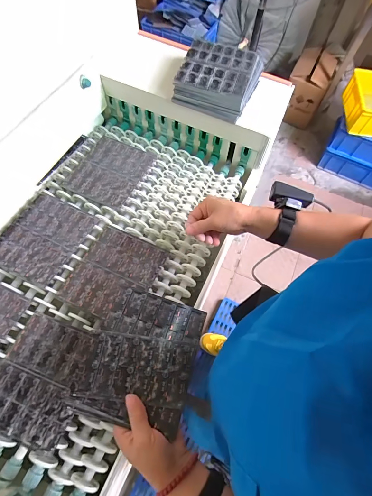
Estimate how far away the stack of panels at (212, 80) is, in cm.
64.1
